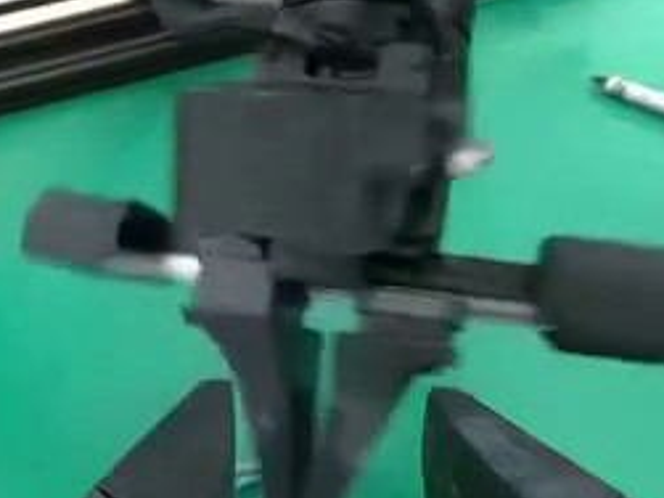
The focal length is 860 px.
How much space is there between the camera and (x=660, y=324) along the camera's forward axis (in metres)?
0.220

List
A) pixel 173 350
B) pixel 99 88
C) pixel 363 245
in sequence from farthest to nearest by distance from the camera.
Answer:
pixel 99 88 → pixel 173 350 → pixel 363 245

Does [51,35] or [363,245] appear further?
[51,35]

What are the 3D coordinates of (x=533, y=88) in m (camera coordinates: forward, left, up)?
(0.487, -0.109, 0.087)

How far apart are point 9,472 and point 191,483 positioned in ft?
0.909

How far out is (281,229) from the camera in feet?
0.652

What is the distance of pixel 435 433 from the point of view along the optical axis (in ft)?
0.319

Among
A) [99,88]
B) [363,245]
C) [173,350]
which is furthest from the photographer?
[99,88]

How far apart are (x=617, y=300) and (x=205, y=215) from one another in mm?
105

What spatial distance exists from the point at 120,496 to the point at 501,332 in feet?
0.977

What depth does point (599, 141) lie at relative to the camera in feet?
1.464

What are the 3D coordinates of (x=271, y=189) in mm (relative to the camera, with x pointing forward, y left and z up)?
(196, 14, 13)

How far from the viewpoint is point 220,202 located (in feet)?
0.648

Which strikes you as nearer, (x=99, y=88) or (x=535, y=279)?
(x=535, y=279)

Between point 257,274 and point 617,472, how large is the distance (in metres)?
0.156

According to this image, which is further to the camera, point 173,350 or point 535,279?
point 173,350

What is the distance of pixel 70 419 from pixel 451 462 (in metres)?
0.278

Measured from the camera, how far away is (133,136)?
482 millimetres

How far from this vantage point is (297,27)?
0.228 m

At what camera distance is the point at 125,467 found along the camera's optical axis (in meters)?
0.079

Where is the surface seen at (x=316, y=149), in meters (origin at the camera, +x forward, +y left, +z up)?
(0.193, 0.004, 0.022)

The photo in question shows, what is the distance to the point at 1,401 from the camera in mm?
346

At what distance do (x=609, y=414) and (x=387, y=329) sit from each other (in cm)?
12.9
